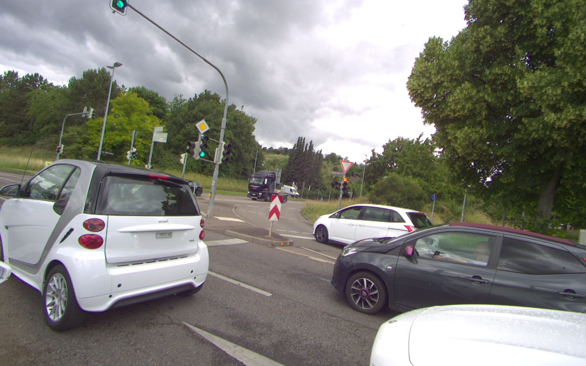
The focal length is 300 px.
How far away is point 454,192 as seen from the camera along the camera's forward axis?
35142 mm

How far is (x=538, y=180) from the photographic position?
1006 cm

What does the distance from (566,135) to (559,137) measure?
5.2 inches

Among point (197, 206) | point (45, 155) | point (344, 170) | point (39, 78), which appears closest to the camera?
point (197, 206)

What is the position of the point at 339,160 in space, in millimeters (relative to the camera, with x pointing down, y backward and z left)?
(-1733, -17621, -2659)

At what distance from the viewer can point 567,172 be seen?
345 inches

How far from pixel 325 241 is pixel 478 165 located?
6.42 meters

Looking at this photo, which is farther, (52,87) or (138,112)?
(52,87)

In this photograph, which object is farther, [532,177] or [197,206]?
[532,177]

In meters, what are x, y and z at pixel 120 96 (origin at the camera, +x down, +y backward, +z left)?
(-15.17, -49.94, 28.85)

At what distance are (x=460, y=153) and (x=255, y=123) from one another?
56032mm

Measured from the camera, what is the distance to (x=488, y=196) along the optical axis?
12.0m

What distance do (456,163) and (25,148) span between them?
67.7 metres

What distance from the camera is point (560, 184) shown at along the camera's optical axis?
33.9ft

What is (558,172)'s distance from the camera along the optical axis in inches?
389

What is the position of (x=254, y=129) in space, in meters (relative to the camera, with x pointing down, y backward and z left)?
(-12.66, -64.49, 8.58)

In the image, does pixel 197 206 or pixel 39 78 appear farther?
pixel 39 78

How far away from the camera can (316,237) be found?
11.0 meters

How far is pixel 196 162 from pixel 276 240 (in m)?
49.7

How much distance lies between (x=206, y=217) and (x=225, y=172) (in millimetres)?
56509

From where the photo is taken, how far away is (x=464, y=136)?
9402 millimetres

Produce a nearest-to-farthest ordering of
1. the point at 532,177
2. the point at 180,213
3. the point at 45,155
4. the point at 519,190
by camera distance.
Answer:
the point at 180,213, the point at 532,177, the point at 519,190, the point at 45,155

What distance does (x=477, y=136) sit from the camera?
9291mm
